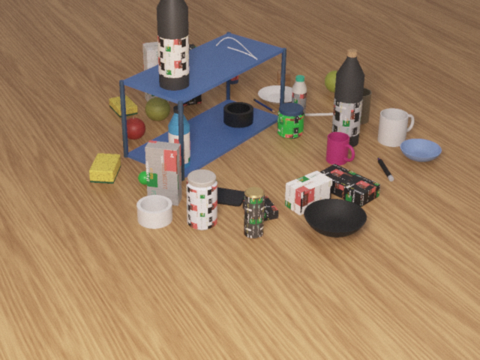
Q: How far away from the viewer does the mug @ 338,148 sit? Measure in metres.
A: 2.59 m
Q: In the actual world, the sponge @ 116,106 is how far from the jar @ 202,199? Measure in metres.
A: 0.78 m
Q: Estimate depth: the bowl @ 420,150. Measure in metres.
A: 2.70 m
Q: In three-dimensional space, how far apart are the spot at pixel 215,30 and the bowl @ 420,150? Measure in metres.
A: 1.25 m
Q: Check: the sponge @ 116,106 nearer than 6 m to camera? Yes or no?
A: Yes
